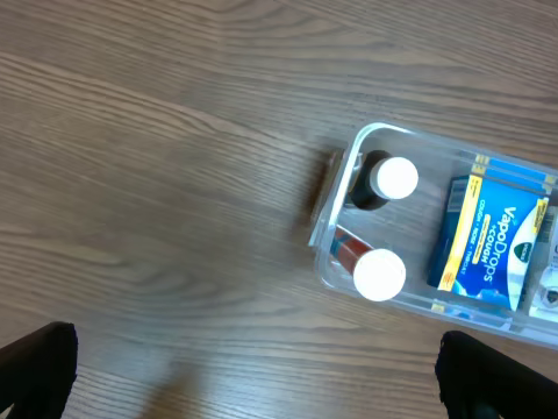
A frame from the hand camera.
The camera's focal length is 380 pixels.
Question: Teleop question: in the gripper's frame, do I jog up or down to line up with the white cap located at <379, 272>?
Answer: Down

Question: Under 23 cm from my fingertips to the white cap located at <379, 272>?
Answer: Yes

